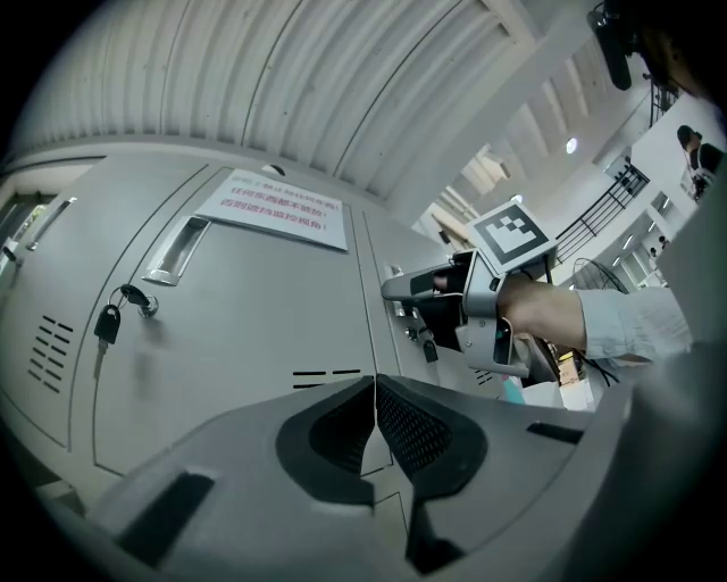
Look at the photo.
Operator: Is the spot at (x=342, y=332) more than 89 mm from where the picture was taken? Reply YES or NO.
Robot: YES
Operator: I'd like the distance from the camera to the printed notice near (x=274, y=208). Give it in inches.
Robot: 8.6 in
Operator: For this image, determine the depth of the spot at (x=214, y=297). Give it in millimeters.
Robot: 123 mm
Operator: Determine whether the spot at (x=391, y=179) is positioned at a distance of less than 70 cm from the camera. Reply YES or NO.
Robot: NO
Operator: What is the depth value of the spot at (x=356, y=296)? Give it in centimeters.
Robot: 21.3 cm
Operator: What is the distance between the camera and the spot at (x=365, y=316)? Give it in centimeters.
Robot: 20.3 cm
